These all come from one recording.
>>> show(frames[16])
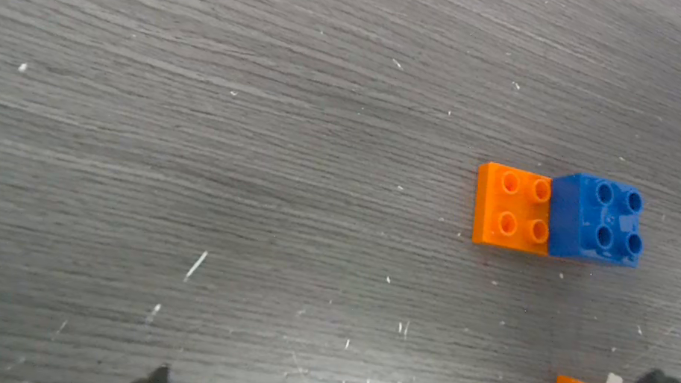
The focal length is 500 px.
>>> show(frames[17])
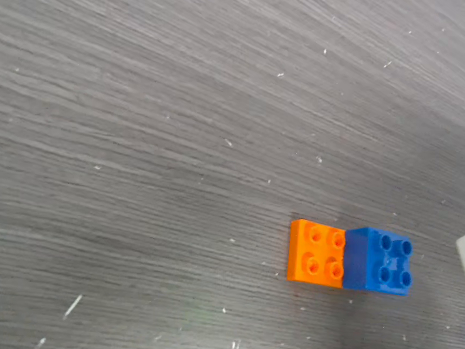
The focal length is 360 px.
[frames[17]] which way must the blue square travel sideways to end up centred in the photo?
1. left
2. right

1.

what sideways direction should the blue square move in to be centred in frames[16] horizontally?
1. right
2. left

2.

